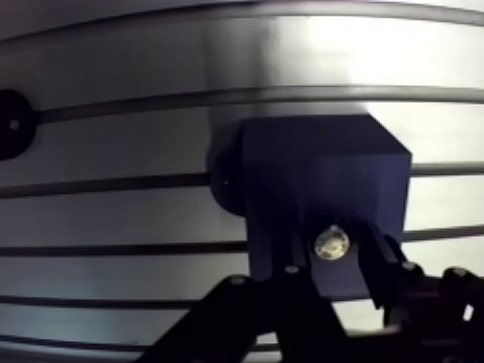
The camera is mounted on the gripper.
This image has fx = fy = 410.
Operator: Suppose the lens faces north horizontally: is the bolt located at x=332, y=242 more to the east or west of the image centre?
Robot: east
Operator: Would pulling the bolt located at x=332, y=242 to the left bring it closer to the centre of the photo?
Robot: yes
